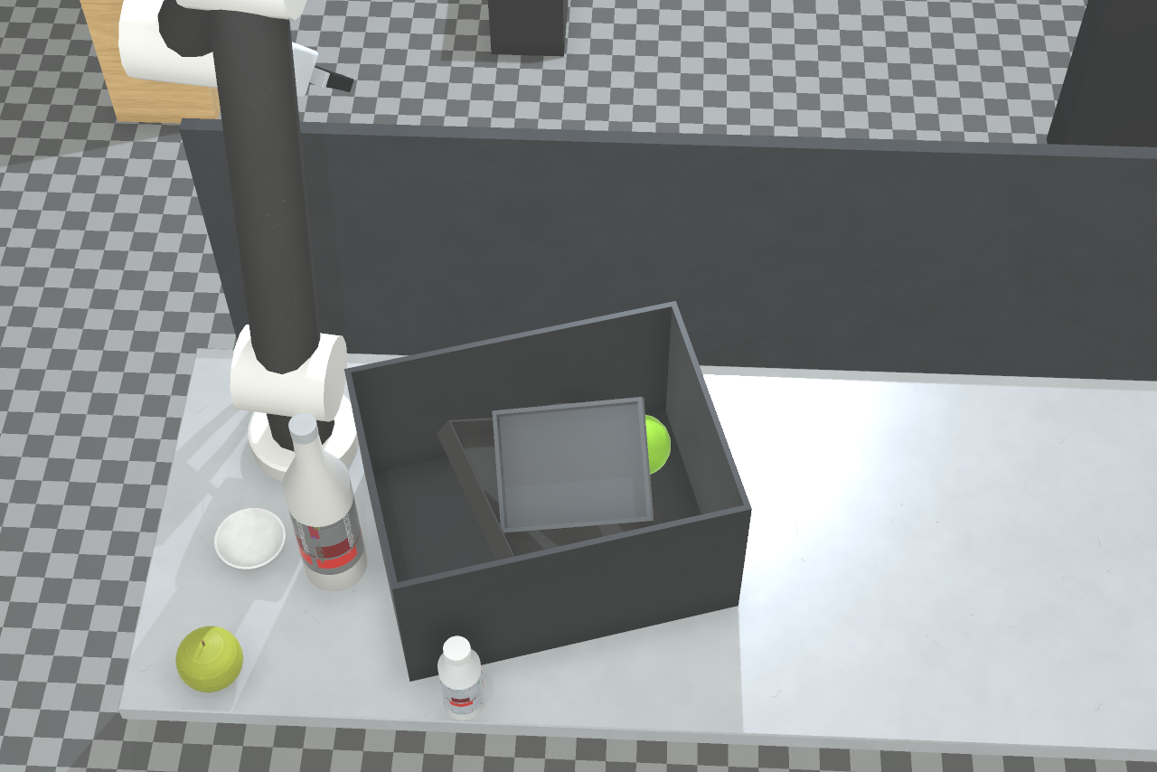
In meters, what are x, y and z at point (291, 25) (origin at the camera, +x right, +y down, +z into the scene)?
(-0.613, -0.769, 3.725)

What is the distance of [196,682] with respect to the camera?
1.98m

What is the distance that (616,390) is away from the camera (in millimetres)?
2184

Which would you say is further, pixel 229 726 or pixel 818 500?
pixel 229 726

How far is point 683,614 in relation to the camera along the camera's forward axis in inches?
81.48

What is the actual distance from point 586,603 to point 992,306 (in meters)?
0.81

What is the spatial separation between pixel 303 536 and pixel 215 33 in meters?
0.59

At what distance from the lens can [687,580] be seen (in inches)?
78.92

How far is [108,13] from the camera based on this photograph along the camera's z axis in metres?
3.32

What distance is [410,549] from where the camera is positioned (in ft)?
7.00

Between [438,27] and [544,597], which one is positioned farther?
[438,27]

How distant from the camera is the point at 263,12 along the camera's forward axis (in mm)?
1721

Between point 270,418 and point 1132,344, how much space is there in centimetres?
122.8

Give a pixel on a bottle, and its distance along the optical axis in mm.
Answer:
(323, 511), 1956 mm

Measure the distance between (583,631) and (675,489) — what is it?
24.0 cm

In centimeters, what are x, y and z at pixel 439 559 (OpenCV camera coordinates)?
(-16.9, 21.1, 212.5)

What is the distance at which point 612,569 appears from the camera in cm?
193.8

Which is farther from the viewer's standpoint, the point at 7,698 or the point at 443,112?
the point at 443,112
